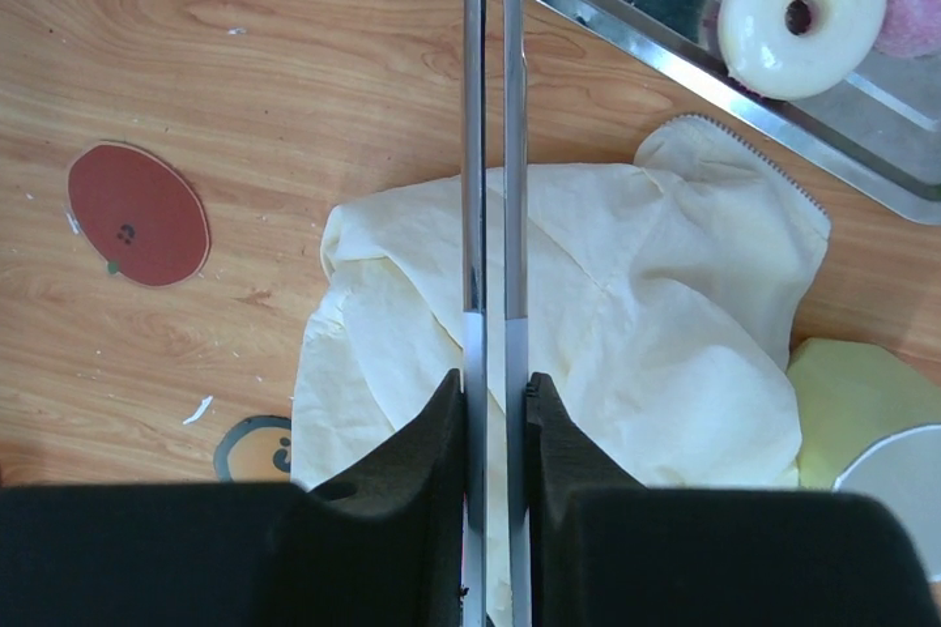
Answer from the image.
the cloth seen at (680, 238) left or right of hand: right
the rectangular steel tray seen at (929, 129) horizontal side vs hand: right
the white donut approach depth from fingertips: 164mm
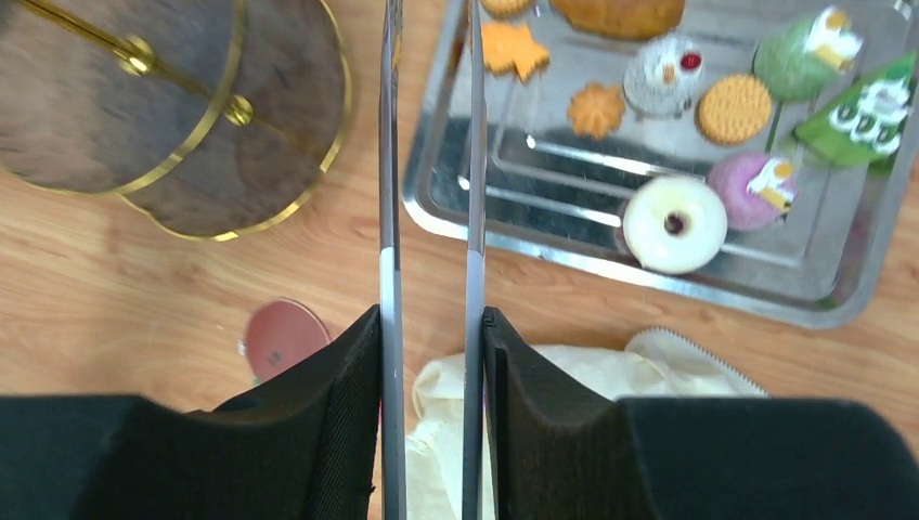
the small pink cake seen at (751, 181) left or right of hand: right
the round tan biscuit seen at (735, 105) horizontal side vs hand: right
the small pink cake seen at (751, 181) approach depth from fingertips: 163mm
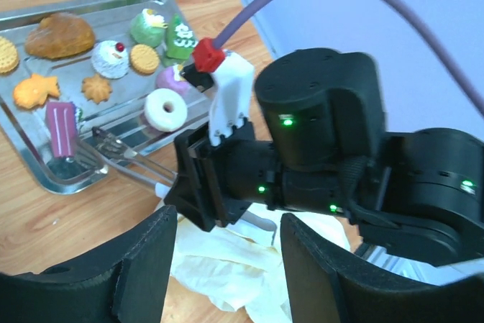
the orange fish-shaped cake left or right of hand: left
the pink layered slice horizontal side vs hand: left
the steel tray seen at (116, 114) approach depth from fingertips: 290mm
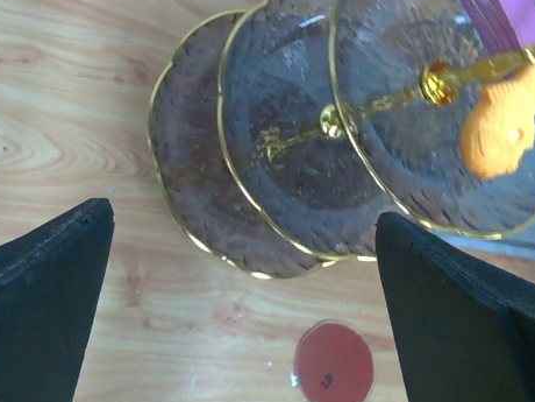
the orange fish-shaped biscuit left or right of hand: right
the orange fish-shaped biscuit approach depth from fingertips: 84mm
